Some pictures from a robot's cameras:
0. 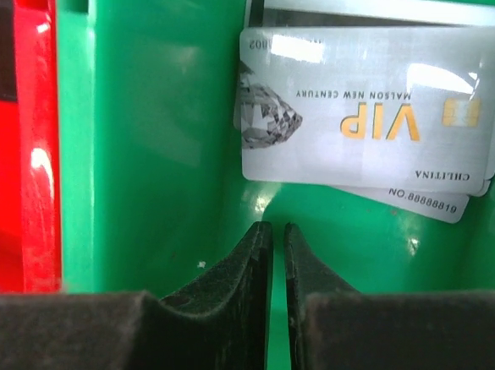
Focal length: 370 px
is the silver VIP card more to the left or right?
right
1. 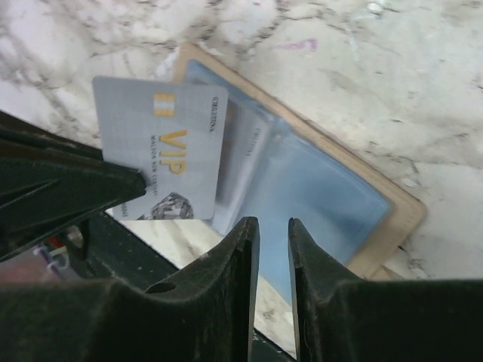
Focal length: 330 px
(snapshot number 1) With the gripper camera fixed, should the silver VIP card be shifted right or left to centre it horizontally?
right
